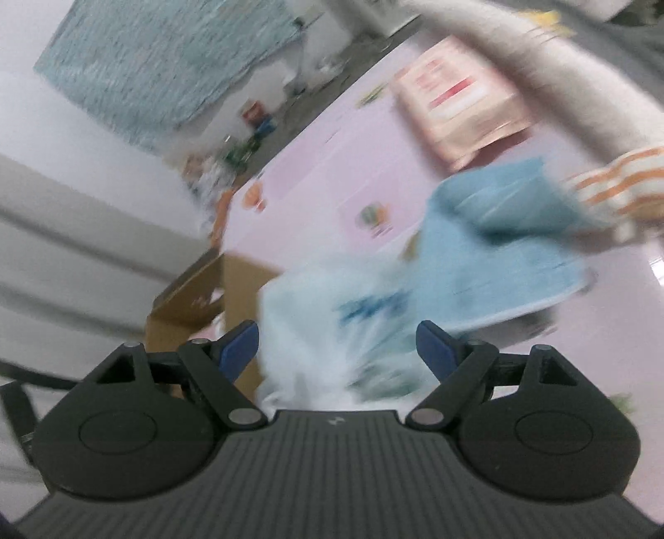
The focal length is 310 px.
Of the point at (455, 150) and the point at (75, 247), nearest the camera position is the point at (455, 150).
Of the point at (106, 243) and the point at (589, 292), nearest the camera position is the point at (589, 292).
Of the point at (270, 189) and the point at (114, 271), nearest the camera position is the point at (270, 189).
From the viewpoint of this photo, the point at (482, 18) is 10 inches away.
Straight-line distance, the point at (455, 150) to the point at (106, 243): 76 inches.
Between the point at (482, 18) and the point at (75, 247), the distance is 80 inches.
